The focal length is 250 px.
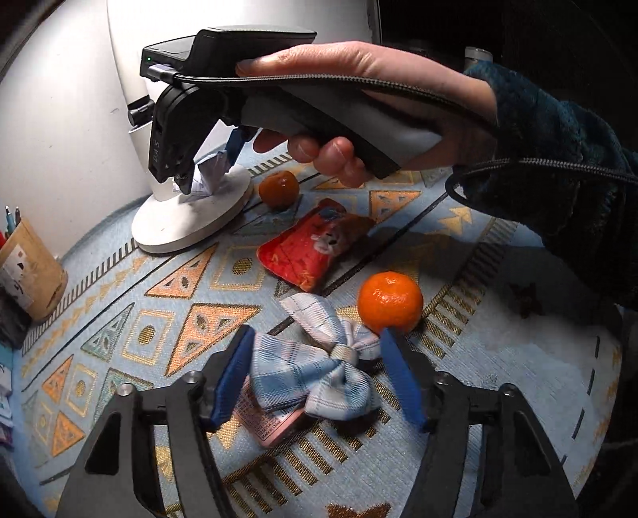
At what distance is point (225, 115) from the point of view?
0.13 m

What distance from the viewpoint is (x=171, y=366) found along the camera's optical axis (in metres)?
0.14

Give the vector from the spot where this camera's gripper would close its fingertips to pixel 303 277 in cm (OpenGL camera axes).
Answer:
(-0.8, 2.7, -3.1)

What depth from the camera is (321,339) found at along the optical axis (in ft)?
0.40

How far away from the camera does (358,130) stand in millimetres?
104

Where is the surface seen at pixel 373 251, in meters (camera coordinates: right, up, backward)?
(0.046, 0.012, -0.192)

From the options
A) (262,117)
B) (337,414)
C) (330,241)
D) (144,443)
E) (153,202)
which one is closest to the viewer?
(144,443)

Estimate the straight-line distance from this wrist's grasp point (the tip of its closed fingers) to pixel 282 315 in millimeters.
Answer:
39

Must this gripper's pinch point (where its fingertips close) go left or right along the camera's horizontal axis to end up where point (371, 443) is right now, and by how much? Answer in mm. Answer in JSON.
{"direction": "right", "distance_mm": 30}

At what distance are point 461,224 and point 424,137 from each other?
0.472ft

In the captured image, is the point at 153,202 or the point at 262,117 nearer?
the point at 262,117

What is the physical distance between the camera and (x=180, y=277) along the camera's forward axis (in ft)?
0.63

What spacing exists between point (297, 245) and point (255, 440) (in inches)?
5.18

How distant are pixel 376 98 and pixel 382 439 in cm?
17.3

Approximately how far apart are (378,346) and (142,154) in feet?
0.97

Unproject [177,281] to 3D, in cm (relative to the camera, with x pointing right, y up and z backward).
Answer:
(-12.1, -1.3, -19.0)

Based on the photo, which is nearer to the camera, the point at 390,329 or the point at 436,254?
the point at 390,329

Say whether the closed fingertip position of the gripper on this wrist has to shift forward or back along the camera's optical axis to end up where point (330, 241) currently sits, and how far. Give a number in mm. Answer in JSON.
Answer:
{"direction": "forward", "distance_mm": 45}

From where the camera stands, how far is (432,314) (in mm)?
150

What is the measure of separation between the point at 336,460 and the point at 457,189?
11.15 inches

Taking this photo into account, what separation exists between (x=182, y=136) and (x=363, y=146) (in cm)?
11.5

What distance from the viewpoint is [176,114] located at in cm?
10.4

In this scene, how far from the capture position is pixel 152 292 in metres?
0.18

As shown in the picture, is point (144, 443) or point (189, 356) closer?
point (144, 443)

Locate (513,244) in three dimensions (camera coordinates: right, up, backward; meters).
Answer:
(0.193, 0.021, -0.181)

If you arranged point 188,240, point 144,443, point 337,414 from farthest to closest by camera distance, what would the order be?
point 188,240, point 337,414, point 144,443

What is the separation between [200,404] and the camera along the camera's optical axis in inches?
2.53
